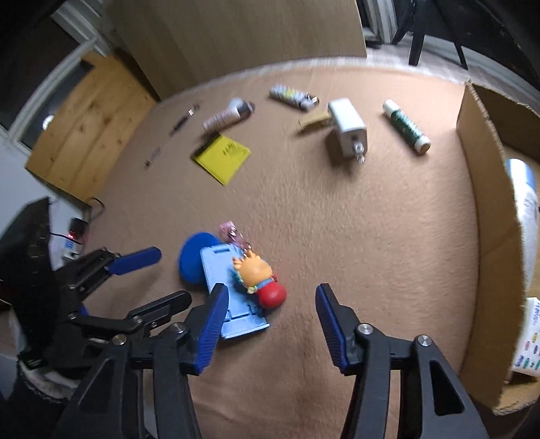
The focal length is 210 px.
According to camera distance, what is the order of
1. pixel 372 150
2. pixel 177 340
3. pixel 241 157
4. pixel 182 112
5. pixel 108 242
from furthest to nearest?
pixel 182 112, pixel 108 242, pixel 241 157, pixel 372 150, pixel 177 340

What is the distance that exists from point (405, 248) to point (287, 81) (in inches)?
11.31

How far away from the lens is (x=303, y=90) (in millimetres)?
235

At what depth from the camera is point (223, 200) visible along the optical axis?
213 millimetres

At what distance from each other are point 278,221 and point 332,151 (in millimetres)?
87

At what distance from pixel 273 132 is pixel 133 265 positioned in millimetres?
213

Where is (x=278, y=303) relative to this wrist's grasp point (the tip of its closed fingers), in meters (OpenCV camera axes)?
(0.005, 0.014, 0.017)

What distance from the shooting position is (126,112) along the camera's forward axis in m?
0.421

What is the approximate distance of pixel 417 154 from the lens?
0.149 meters

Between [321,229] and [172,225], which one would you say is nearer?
[321,229]

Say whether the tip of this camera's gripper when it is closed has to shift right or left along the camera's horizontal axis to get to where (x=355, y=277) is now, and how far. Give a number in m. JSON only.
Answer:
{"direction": "right", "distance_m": 0.061}

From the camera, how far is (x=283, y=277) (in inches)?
6.34

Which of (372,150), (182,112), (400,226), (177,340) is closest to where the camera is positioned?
(177,340)

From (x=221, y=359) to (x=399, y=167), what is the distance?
0.230 metres

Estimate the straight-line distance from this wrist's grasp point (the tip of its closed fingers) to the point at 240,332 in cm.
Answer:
4.3

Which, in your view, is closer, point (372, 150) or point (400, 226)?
point (400, 226)

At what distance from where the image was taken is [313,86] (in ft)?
0.760

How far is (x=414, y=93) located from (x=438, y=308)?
0.812ft

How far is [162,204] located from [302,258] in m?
0.207

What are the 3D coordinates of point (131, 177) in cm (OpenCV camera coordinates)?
(-28.0, -11.3, 33.9)

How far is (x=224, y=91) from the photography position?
1.040ft

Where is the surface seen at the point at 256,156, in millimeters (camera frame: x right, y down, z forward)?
(-16, -86, 218)

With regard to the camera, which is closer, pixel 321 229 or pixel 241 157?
pixel 321 229

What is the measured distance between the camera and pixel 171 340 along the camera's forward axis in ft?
0.219

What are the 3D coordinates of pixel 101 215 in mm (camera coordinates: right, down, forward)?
(-387, -43, 357)

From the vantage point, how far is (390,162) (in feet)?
0.518

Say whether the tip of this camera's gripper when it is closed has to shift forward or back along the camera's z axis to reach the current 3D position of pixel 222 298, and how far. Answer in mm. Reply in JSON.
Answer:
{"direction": "back", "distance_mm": 20}
